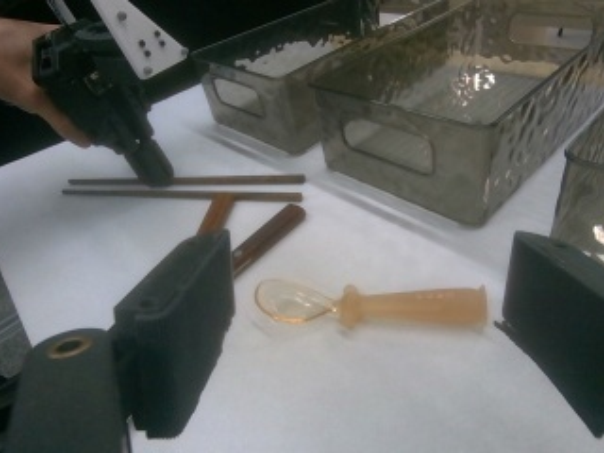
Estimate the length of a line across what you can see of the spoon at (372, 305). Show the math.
Physical span ≈ 13.6 cm
Endpoints: (255, 301), (485, 310)
Apparent span = √((485 - 255)² + (310 - 301)²) = 230 px
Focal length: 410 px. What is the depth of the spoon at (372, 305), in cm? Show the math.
Depth = focal length · physical span / apparent span = 410 · 13.6 / 230 = 24.2 cm
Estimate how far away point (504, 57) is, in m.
0.45
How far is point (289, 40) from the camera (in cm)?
50.1
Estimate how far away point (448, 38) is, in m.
0.43
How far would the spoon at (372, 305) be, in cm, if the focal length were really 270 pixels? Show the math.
Depth = focal length · physical span / apparent span = 270 · 13.6 / 230 = 16.0 cm
